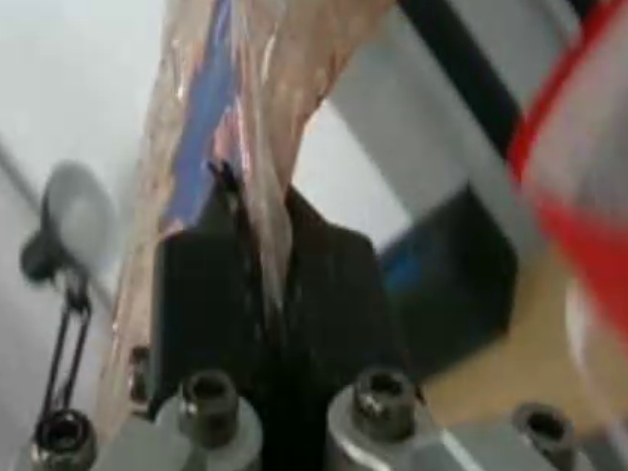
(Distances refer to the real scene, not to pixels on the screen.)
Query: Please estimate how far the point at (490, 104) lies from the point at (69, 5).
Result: My estimate is 59.9 cm.
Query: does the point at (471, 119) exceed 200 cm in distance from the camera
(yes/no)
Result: no
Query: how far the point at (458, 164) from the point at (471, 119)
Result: Around 8.0 cm, point to point.
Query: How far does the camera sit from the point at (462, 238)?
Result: It's 84.0 cm away.
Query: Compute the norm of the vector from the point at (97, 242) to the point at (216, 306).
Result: Somewhere around 90.3 cm.
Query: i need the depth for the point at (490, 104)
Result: 100.8 cm or so.
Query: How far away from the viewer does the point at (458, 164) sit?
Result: 108.0 cm or so.
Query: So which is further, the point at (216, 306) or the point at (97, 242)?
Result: The more distant is the point at (97, 242).
